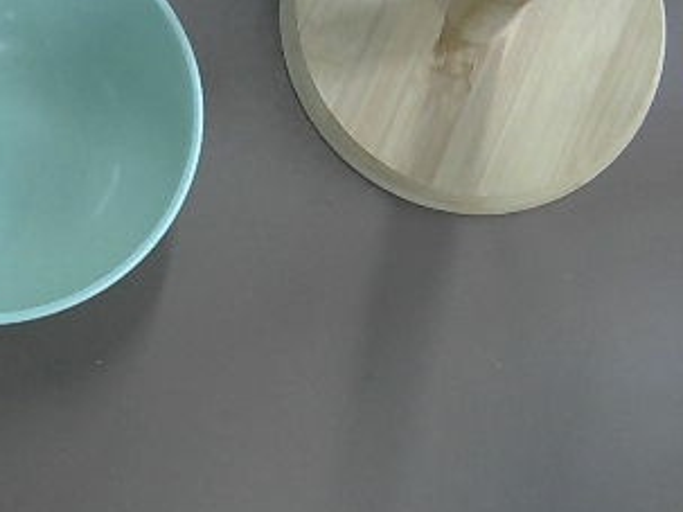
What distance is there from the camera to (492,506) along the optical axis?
0.383 m

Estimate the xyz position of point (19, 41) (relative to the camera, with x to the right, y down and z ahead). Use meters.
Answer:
(-0.113, -0.075, 0.362)

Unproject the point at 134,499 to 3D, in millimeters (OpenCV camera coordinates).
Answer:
(-73, 86, 364)

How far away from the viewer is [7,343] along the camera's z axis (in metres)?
0.366

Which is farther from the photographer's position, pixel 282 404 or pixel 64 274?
pixel 282 404

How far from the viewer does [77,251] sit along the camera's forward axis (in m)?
0.349

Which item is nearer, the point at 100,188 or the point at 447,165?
the point at 100,188

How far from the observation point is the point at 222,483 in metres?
0.370

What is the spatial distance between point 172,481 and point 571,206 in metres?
0.183

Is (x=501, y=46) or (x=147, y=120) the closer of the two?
(x=147, y=120)

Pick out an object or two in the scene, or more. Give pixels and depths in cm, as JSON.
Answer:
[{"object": "wooden stand", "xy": [472, 21], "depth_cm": 38.3}]

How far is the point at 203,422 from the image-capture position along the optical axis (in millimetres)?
372

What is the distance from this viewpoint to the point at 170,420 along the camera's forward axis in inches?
14.58

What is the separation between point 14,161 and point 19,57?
3.6 centimetres

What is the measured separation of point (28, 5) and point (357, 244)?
5.67 inches

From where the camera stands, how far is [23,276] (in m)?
0.345

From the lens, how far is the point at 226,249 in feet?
1.259

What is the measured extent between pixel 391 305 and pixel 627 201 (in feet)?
0.336
